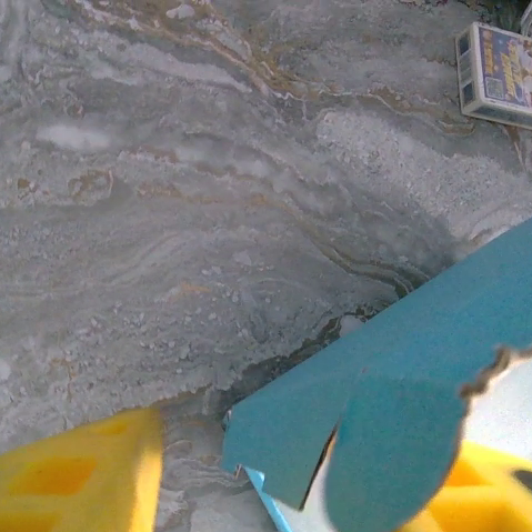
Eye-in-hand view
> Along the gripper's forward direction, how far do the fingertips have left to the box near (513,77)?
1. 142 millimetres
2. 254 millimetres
2
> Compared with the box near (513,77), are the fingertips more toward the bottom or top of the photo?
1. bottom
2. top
1
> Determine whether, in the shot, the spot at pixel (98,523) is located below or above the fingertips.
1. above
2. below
2
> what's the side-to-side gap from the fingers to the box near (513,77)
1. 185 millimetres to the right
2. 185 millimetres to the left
1
